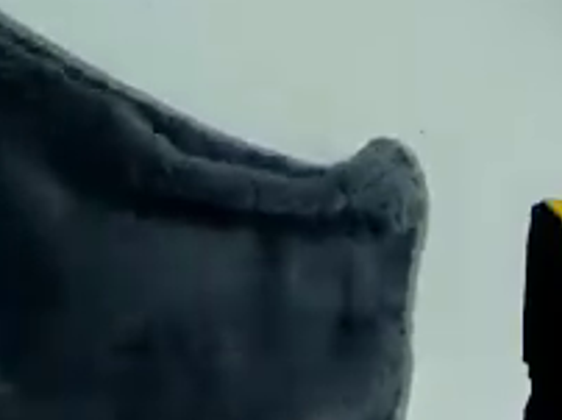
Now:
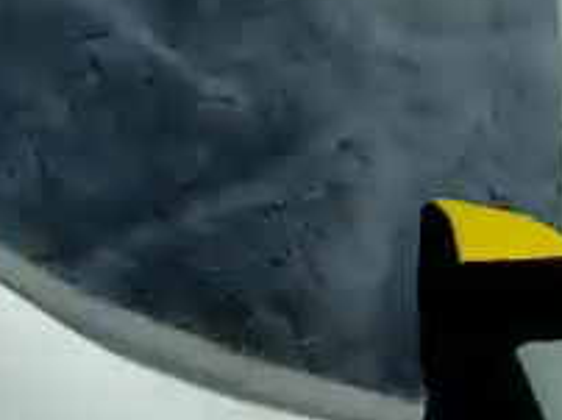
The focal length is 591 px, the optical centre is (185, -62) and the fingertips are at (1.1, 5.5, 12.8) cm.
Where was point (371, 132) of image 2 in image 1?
out of view
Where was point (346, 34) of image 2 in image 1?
[187, 356]
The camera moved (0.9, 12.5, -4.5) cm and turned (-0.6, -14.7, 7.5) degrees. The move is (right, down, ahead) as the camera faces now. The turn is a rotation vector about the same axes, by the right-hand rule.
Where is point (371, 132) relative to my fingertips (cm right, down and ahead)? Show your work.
In image 1: out of view, so can't triangulate
Depth by eye ≈ 18.6 cm
Right of the camera ≈ 6.3 cm
Down from the camera ≈ 6.6 cm
Offset = (right, down, depth) - fingertips = (6.3, 6.6, 18.6) - (1.1, 5.5, 12.8) = (5.2, 1.1, 5.8) cm
Between the fingers? no
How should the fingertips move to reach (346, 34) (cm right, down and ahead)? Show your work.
In image 1: (187, 356)
Lens distortion: too large to triangulate
Depth by eye ≈ 22.9 cm
Right of the camera ≈ 6.5 cm
Down from the camera ≈ 3.9 cm
Offset = (right, down, depth) - fingertips = (6.5, 3.9, 22.9) - (1.1, 5.5, 12.8) = (5.4, -1.6, 10.1) cm
Between the fingers? no
